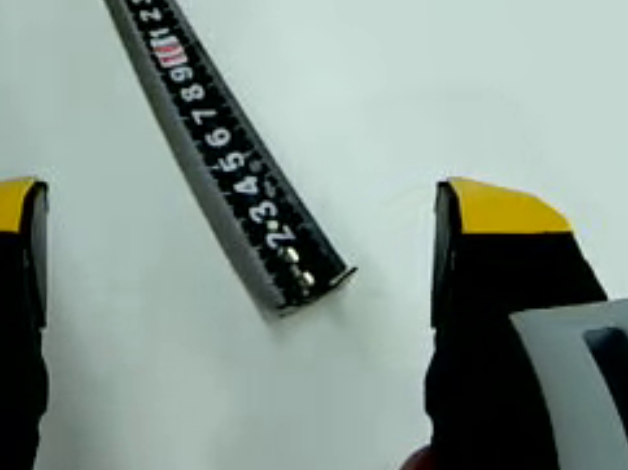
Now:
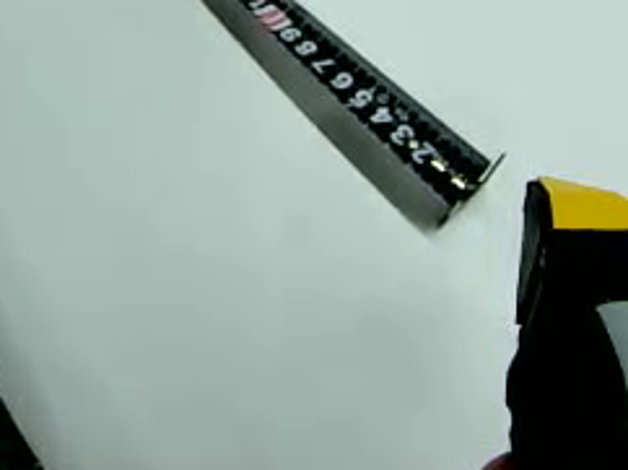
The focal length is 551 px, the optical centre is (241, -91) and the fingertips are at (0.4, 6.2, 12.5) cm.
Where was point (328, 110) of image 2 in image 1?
[195, 167]
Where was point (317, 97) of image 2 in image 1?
[187, 151]
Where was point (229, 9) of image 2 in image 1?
[131, 34]
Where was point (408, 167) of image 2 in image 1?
[255, 250]
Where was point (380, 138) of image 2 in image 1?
[235, 212]
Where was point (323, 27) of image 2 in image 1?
[216, 72]
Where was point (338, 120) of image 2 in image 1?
[202, 181]
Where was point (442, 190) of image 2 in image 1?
[283, 284]
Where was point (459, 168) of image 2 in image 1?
[312, 263]
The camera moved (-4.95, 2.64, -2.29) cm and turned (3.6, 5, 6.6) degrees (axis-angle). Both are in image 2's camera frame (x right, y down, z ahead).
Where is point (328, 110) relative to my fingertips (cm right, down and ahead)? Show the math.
Same point in image 1: (195, 167)
Lens distortion: large, but it mostly cancels out here
Corrected for the turn = (195, 167) rotated by (-3.6, -5, -6.6) degrees = (177, 220)
Shift in x = 177 − 328 = -151 px
Pixels from centre = 177 − 241 = -64 px
Depth = (focal length × move right − pixels from centre × move ahead) / shift = (551 × (-4.95) − (-64) × (-2.29)) / (-151) = (-2727.45 − 146.56) / (-151) = -2874.01 / (-151) = 19.0 cm
Right of the camera ≈ 3.2 cm
Down from the camera ≈ 7.4 cm
Offset = (right, down, depth) − fingertips = (3.2, 7.4, 19.0) − (0.4, 6.2, 12.5) = (2.8, 1.2, 6.5) cm
Between the fingers? no
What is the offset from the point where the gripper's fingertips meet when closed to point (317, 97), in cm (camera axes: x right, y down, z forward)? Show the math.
Same point in image 1: (187, 151)
Lens distortion: large, but it mostly cancels out here
Corrected for the turn = (187, 151) rotated by (-3.6, -5, -6.6) degrees = (167, 204)
Shift in x = 167 − 317 = -150 px
Pixels from centre = 167 − 241 = -74 px
Depth = (focal length × move right − pixels from centre × move ahead) / shift = (551 × (-4.95) − (-74) × (-2.29)) / (-150) = (-2727.45 − 169.46) / (-150) = -2896.91 / (-150) = 19.3 cm
Right of the camera ≈ 2.8 cm
Down from the camera ≈ 6.9 cm
Offset = (right, down, depth) − fingertips = (2.8, 6.9, 19.3) − (0.4, 6.2, 12.5) = (2.4, 0.7, 6.8) cm
Between the fingers? no
